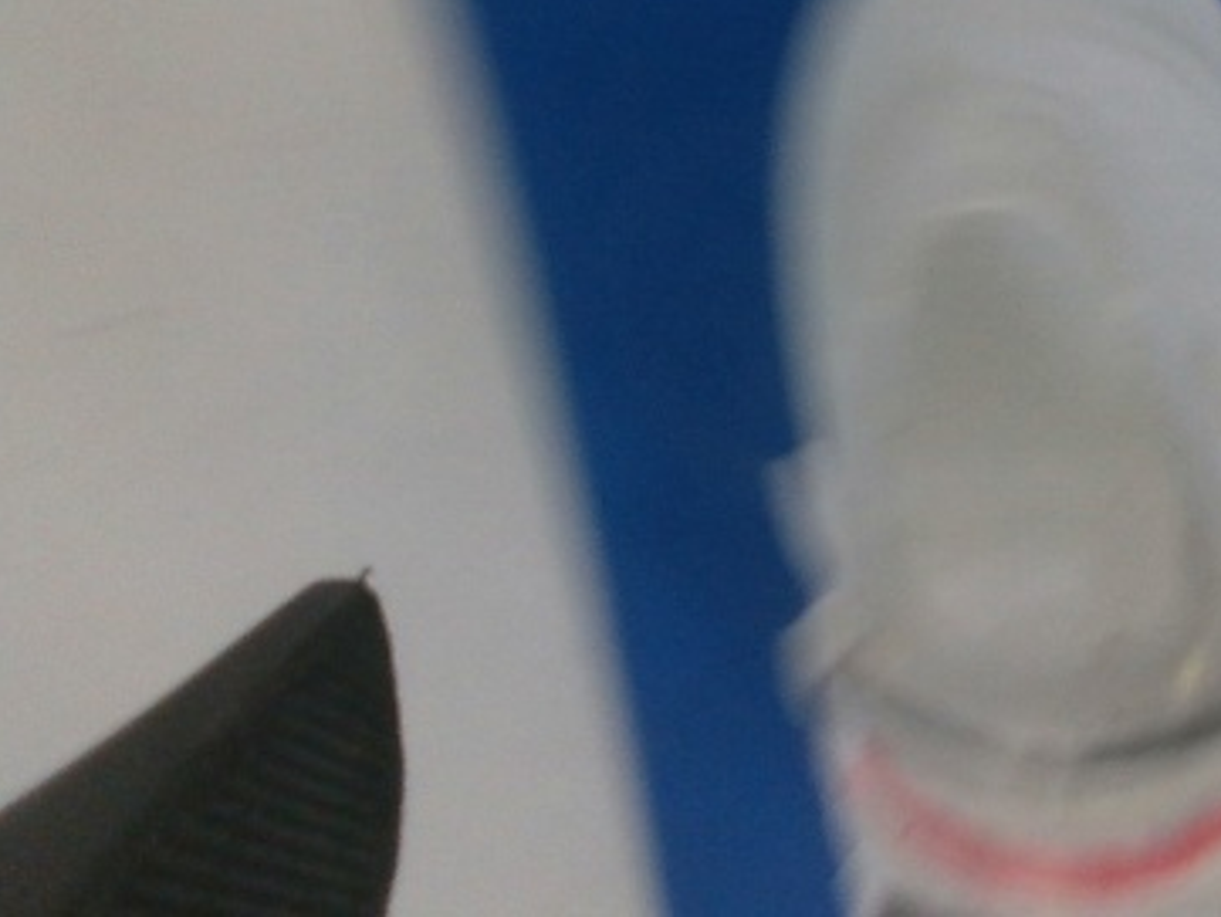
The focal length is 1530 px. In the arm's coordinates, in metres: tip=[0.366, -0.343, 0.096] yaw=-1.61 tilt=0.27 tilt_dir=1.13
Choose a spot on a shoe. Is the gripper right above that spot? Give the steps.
Shoe: at (1040, 543)
Spot straight below the gripper: (997, 373)
Offset right in the image: about 0.005 m
Offset up in the image: about -0.024 m
Image right, in the arm's axes = (cos(yaw), sin(yaw)) = (cos(-1.61), sin(-1.61)) = (-0.039, -0.999)
Image up, in the arm's axes = (-sin(yaw), cos(yaw)) = (0.999, -0.039)
Move = offset right * image right + offset up * image up = 0.005 * (-0.039, -0.999) + (-0.024) * (0.999, -0.039) = (-0.024, -0.004) m
New position = tip + move = (0.366, -0.343) + (-0.024, -0.004) = (0.342, -0.347) m
Distance to move = sqrt((-0.024)^2 + (-0.004)^2) = 0.024 m
Lined up (within 0.02 m)? 0.024 >= 0.02, so no
